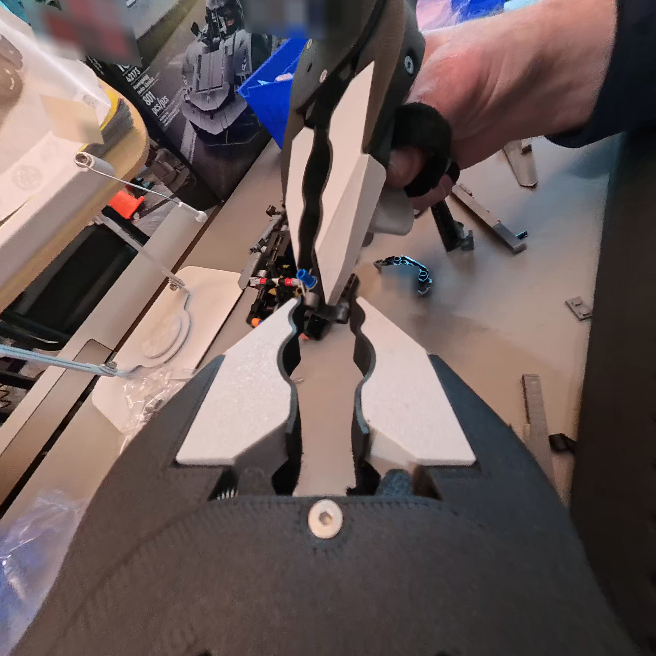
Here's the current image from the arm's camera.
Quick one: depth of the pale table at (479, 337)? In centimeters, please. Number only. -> 20.2
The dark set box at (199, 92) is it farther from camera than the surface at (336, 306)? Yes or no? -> Yes
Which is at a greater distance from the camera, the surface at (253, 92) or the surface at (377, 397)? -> surface at (253, 92)
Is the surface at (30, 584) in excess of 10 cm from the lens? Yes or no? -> Yes
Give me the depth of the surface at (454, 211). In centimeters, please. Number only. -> 26.9
